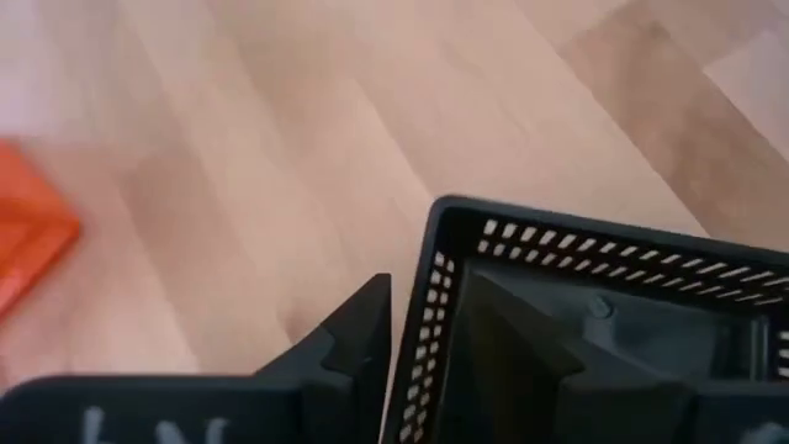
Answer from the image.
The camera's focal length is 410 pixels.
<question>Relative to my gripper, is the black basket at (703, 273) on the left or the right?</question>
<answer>Right</answer>
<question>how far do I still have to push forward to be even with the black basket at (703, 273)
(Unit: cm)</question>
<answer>~2.6 centimeters</answer>
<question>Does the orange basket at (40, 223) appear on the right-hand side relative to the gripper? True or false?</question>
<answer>False</answer>
